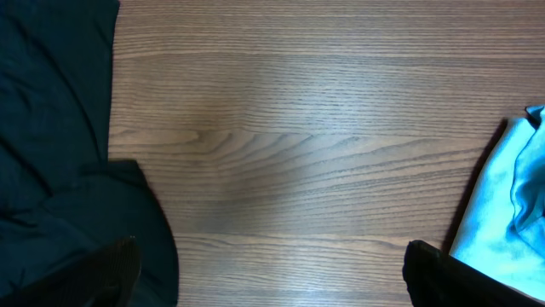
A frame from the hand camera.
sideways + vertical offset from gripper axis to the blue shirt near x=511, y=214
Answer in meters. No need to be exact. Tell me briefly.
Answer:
You'd move 0.27 m right and 0.13 m down.
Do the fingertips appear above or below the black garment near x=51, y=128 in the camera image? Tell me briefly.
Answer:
The fingertips appear below the black garment near x=51, y=128 in the camera image.
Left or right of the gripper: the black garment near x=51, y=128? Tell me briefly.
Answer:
My answer: left.
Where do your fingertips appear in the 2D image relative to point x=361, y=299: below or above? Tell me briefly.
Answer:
The fingertips appear above point x=361, y=299 in the 2D image.
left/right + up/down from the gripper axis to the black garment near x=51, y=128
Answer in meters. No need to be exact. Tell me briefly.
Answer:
Move 0.25 m left and 0.04 m down.
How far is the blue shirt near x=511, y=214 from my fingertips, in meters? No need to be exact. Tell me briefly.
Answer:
0.35 m away.
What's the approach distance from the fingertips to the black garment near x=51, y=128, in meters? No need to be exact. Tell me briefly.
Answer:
Looks like 0.22 m.
